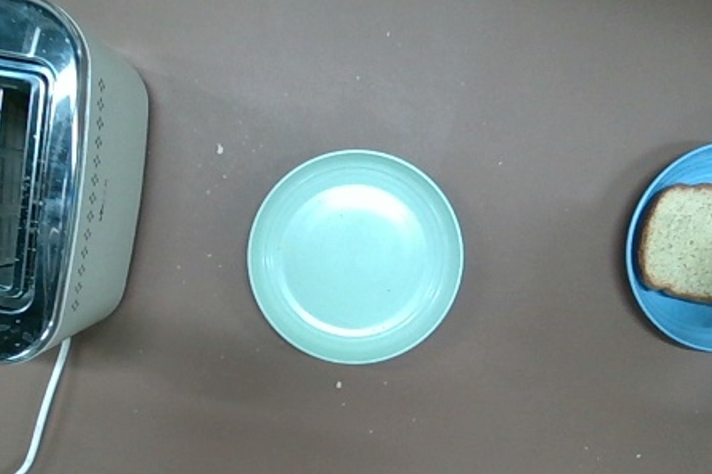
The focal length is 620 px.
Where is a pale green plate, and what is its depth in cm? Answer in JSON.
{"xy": [357, 256], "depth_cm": 58.6}
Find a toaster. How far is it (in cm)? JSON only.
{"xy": [96, 169], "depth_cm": 43.8}
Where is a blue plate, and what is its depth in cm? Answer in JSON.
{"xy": [684, 320], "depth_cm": 59.0}
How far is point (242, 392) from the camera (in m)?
0.609
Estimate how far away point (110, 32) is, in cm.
56.6
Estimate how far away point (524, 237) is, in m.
0.591
